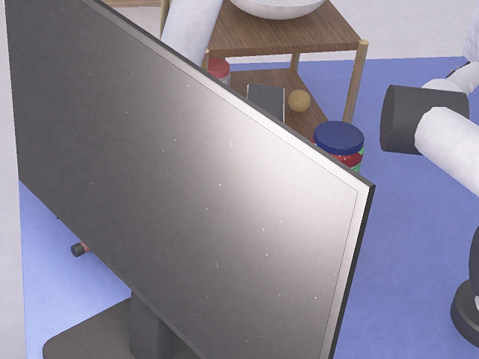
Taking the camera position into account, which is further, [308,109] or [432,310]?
[308,109]

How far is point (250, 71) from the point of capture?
5.489 feet

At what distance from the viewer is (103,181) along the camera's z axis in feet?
3.063

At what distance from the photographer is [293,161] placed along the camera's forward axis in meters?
0.668

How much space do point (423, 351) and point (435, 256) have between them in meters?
0.204

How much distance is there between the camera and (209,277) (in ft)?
2.724

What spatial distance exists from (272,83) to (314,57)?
74.18 inches

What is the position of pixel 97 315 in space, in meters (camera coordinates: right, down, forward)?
(-0.191, 0.184, 1.114)

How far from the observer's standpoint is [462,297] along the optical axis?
117.6 cm

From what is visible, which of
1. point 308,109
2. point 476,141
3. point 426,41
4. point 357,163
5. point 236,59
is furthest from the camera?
point 426,41

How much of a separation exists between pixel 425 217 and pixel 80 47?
723mm

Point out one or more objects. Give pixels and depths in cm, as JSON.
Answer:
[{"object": "ball", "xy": [299, 100], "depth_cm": 153.7}]

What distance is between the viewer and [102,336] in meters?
1.085

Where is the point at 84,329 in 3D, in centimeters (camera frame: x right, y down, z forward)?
(-20.5, 19.9, 109.3)

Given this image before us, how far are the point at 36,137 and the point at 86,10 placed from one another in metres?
0.253

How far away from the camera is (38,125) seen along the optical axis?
1013 mm

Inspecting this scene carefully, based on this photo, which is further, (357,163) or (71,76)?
(357,163)

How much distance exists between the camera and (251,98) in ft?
5.165
